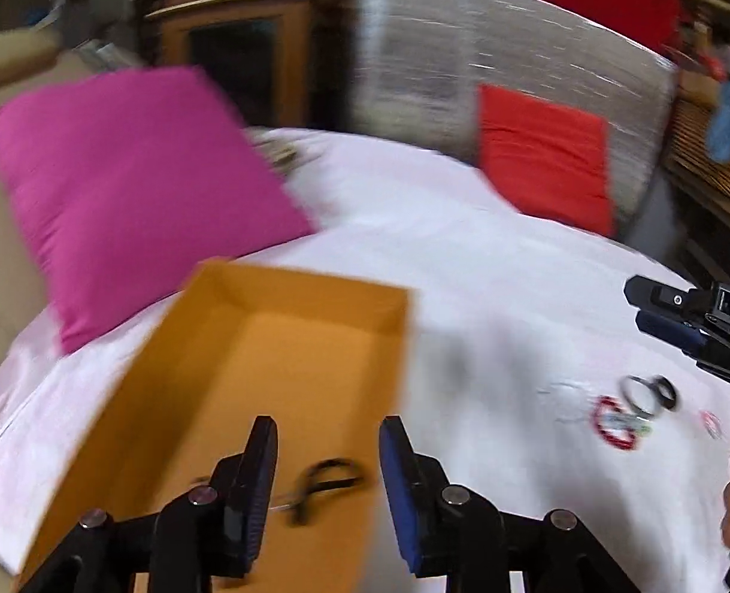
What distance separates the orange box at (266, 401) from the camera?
28 centimetres or so.
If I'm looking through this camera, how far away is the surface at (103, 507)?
Close to 19 centimetres.
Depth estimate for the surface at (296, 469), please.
Depth: 24 centimetres.
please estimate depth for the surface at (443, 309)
Estimated at 41 centimetres.
